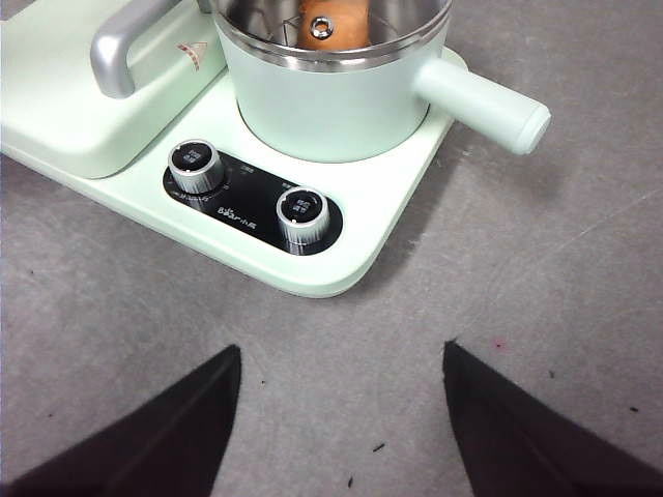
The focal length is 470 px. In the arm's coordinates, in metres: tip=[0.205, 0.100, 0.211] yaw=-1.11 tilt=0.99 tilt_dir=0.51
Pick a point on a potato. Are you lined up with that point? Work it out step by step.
Potato: pixel (337, 26)
Going straight down, the gripper lands at: (359, 484)
Error right in the image: about -0.008 m
Error up in the image: about 0.236 m
Image right, in the arm's axes = (cos(yaw), sin(yaw)) = (cos(-1.11), sin(-1.11)) = (0.445, -0.896)
Image up, in the arm's axes = (-sin(yaw), cos(yaw)) = (0.896, 0.445)
Move = error right * image right + error up * image up = -0.008 * (0.445, -0.896) + 0.236 * (0.896, 0.445) = (0.208, 0.112) m
Goal = tip + move = (0.205, 0.100) + (0.208, 0.112) = (0.413, 0.212) m
Distance to move = sqrt(0.208^2 + 0.112^2) = 0.236 m
Lined up (within 0.02 m)? 0.236 >= 0.02, so no
